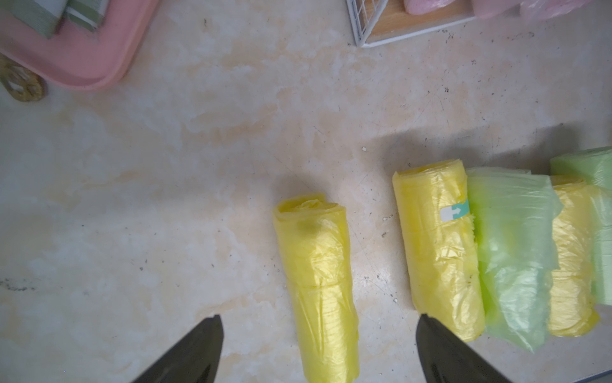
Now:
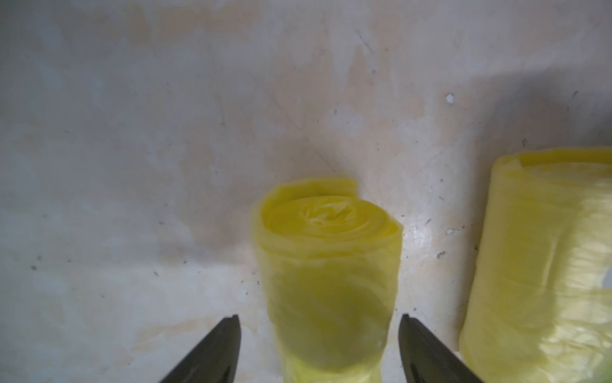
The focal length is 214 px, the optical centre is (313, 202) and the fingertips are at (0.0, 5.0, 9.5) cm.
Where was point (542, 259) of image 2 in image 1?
[415, 214]
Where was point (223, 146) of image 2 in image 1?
[253, 184]
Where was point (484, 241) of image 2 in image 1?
[400, 220]
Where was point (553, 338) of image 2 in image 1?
[436, 257]
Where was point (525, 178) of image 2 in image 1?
[399, 178]
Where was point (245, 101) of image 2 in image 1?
[264, 161]
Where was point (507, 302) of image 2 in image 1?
[414, 246]
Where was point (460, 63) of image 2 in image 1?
[364, 133]
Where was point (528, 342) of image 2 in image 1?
[428, 266]
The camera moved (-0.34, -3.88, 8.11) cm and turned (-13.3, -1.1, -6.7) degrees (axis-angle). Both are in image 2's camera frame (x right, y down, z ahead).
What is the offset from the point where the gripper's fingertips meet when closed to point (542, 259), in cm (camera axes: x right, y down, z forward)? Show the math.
Match in image 1: (415, 214)
Lens distortion: small
Corrected for the turn = (415, 214) rotated by (13.3, 1.1, 6.7) degrees = (422, 176)
Parallax in x = 422 - 542 = -120 px
Pixels from centre = 422 - 313 = 109 px
Depth = (focal length * move right - pixels from centre * move ahead) / parallax = (214 * (-0.34) - 109 * 8.11) / (-120) = (-72.76 - 883.99) / (-120) = -956.75 / (-120) = 8.0 cm
Right of the camera = (x - centre x) * depth / focal length = (542 - 313) * 8.0 / 214 = 8.6 cm
Down from the camera = (y - centre y) * depth / focal length = (259 - 202) * 8.0 / 214 = 2.1 cm
Offset = (right, down, depth) - fingertips = (8.6, 2.1, 8.0) - (0.0, 5.0, 9.5) = (8.6, -2.9, -1.5) cm
Between the fingers? no
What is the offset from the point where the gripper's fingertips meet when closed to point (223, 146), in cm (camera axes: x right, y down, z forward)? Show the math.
Match in image 1: (253, 184)
Lens distortion: small
Corrected for the turn = (253, 184) rotated by (13.3, 1.1, 6.7) degrees = (260, 125)
Parallax in x = 260 - 223 = 37 px
Pixels from centre = 260 - 313 = -53 px
Depth = (focal length * move right - pixels from centre * move ahead) / parallax = (214 * (-0.34) - (-53) * 8.11) / 37 = (-72.76 - (-429.83)) / 37 = 357.07 / 37 = 9.7 cm
Right of the camera = (x - centre x) * depth / focal length = (223 - 313) * 9.7 / 214 = -4.1 cm
Down from the camera = (y - centre y) * depth / focal length = (146 - 202) * 9.7 / 214 = -2.5 cm
Offset = (right, down, depth) - fingertips = (-4.1, -2.5, 9.7) - (0.0, 5.0, 9.5) = (-4.1, -7.5, 0.2) cm
Between the fingers? no
